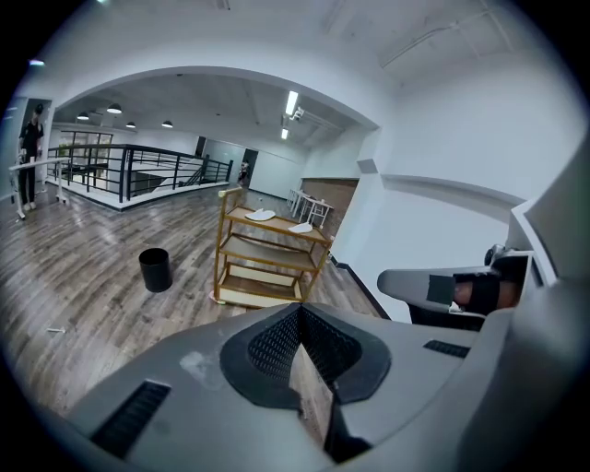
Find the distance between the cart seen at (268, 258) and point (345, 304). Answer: around 3.3 ft
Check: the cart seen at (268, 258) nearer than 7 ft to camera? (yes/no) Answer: yes
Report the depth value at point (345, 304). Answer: around 4.4 ft
